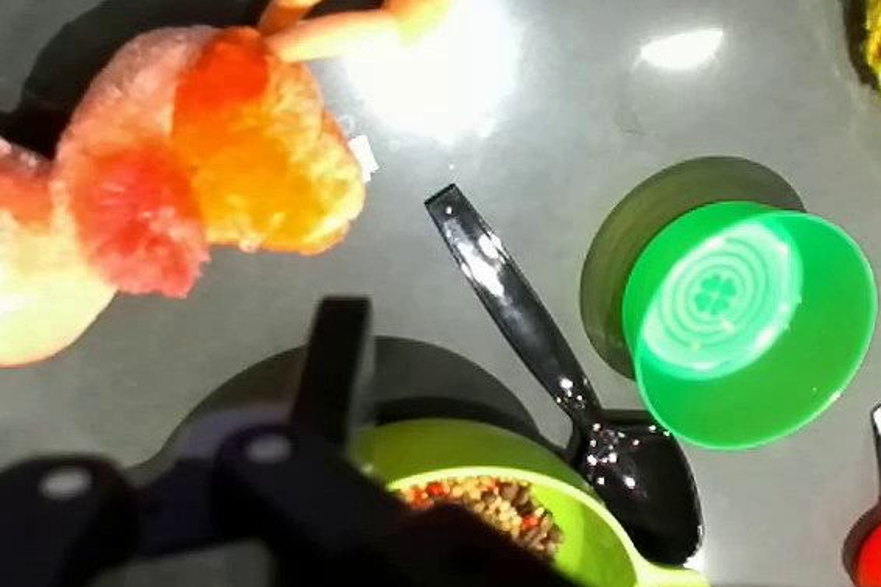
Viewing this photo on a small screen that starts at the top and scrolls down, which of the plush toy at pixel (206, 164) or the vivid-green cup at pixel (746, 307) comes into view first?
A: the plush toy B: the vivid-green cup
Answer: A
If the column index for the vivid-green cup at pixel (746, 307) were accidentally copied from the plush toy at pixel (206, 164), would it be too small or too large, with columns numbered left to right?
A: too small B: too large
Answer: A
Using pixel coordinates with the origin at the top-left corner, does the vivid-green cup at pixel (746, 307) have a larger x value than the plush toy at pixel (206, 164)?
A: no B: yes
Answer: B
